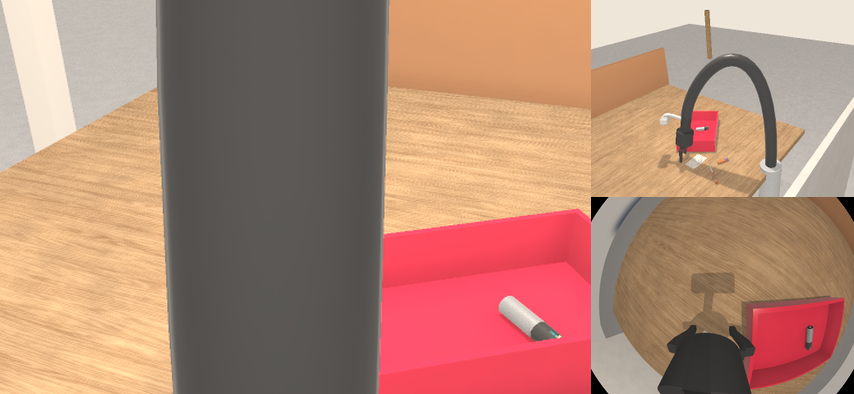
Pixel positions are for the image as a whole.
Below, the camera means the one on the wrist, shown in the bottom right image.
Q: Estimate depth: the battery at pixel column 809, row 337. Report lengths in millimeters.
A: Depth: 141 mm.
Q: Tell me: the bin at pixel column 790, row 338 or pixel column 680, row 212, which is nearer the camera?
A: Going with the bin at pixel column 790, row 338.
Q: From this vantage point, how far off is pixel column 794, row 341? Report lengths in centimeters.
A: Close to 16 cm.
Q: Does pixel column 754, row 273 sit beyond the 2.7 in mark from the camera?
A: Yes.
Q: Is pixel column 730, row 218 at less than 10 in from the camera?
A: Yes.
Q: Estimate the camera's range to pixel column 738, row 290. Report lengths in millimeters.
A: 176 mm, roughly.
